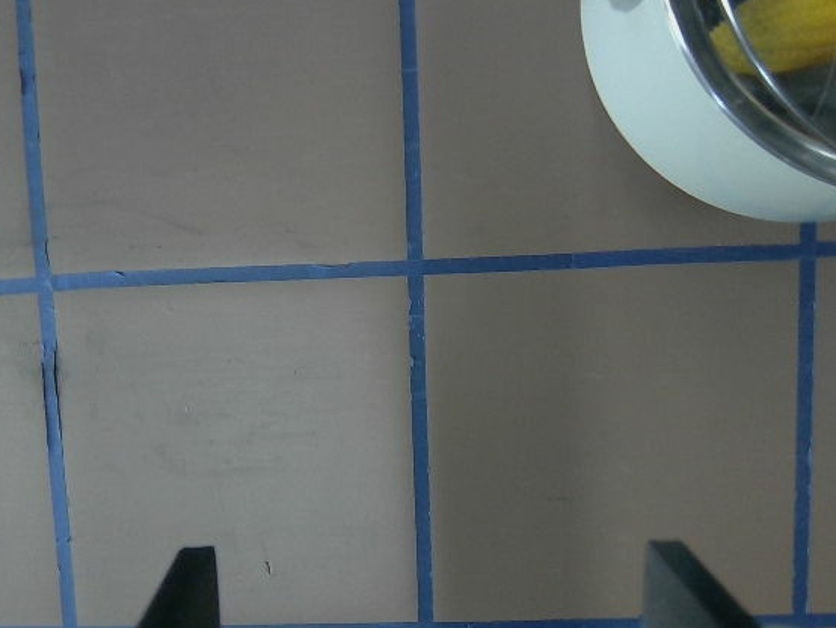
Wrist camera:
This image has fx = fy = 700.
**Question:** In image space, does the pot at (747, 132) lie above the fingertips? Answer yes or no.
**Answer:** Yes.

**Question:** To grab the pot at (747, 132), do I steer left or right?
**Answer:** right

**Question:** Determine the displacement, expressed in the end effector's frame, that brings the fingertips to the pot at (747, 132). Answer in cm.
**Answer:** right by 15.1 / up by 11.9 / forward by 15.4

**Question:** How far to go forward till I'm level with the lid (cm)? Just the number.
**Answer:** 20.1

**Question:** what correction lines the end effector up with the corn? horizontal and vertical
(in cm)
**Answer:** right by 19.4 / up by 17.7

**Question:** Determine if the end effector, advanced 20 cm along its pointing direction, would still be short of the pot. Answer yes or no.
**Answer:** No.

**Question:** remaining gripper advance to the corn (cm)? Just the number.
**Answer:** 19.6

